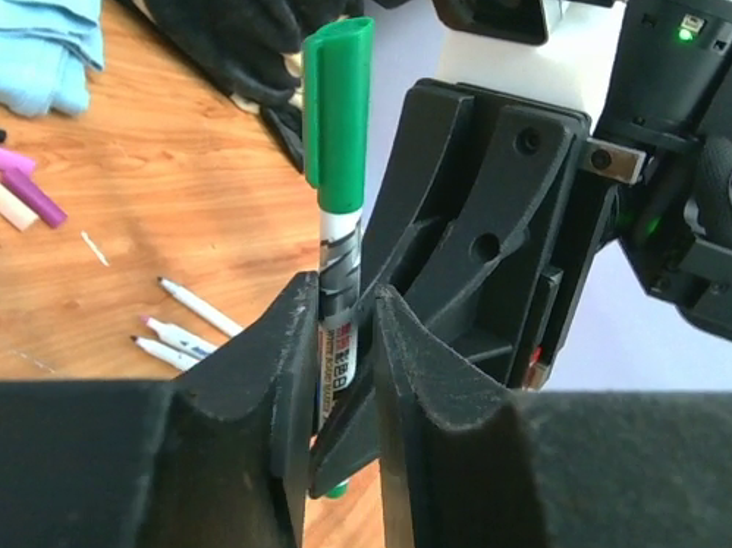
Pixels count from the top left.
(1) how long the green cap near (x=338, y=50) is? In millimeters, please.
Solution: 41 millimeters
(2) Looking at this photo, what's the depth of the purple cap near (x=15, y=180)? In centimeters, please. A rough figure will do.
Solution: 33 centimeters
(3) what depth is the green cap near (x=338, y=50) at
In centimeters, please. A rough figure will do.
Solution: 11 centimeters
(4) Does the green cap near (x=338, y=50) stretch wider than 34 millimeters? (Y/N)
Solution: N
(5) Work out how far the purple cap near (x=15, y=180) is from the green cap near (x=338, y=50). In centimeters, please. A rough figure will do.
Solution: 29 centimeters
